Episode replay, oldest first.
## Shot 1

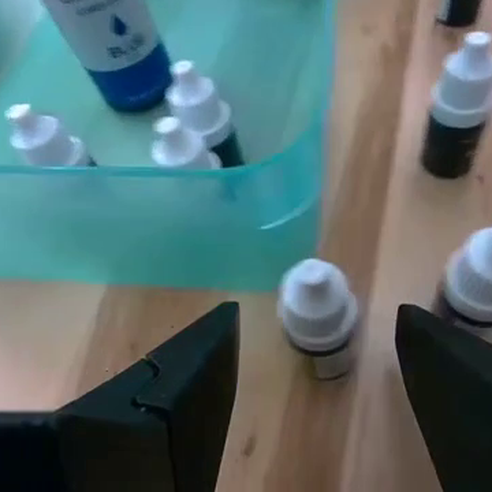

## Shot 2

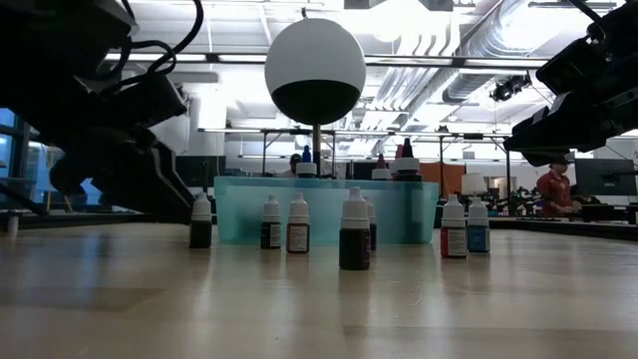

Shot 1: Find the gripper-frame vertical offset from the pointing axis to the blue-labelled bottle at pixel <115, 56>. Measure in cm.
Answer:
Up by 6.7 centimetres
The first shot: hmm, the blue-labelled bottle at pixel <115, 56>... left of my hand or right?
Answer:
Left
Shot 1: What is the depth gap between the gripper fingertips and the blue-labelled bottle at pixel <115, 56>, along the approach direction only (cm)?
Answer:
8.6 centimetres
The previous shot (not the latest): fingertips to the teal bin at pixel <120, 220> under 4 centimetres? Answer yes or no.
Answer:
No
